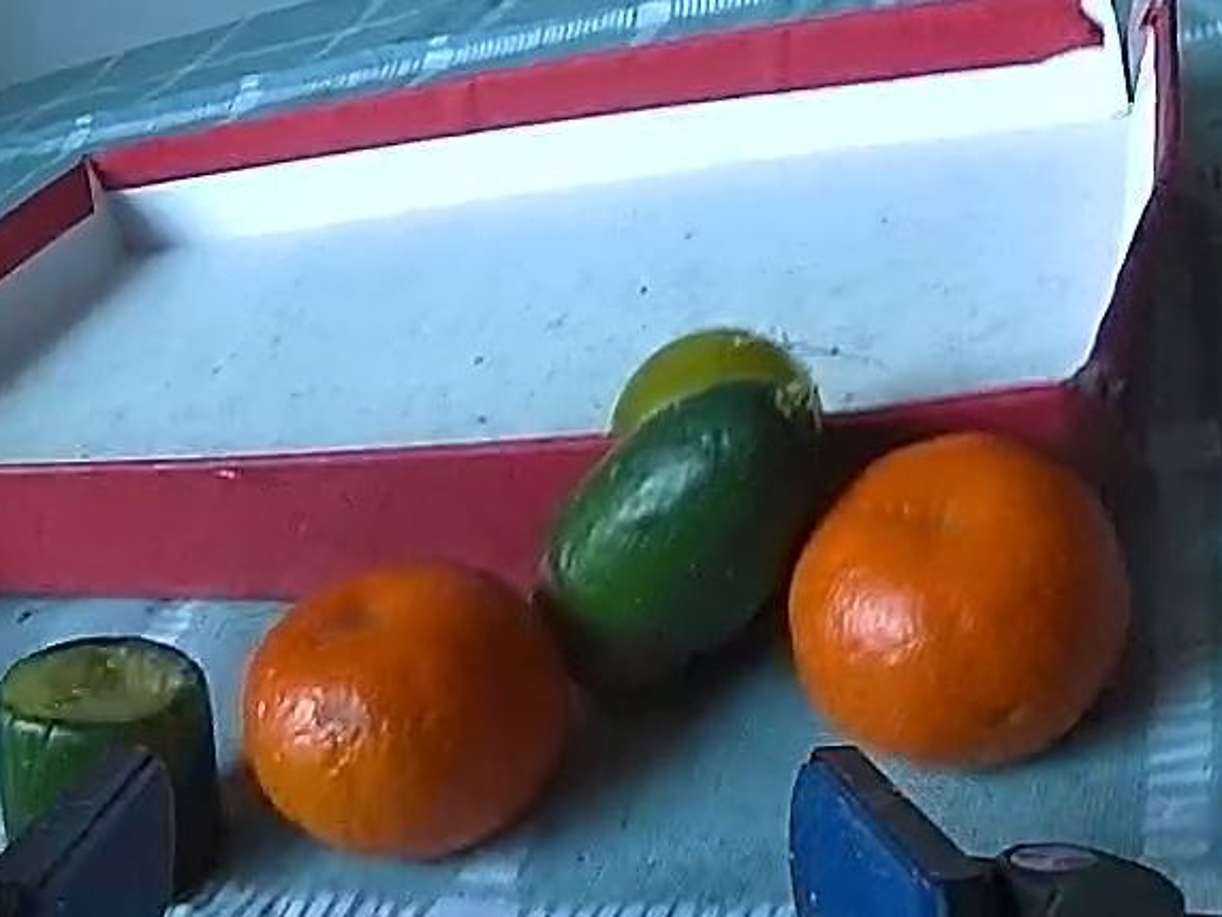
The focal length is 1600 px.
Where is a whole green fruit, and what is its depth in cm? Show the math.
Location: (684, 548)
Endpoints: (568, 651), (806, 413)
Span in pixels = √((806 − 568)² + (651 − 413)²) = 337 px
Physical span ≈ 4.7 cm
Depth = focal length × physical span ÷ span in pixels = 1600 × 4.7 ÷ 337 = 22.3 cm
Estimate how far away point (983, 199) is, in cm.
34.9
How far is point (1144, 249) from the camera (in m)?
0.255
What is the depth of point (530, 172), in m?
0.436
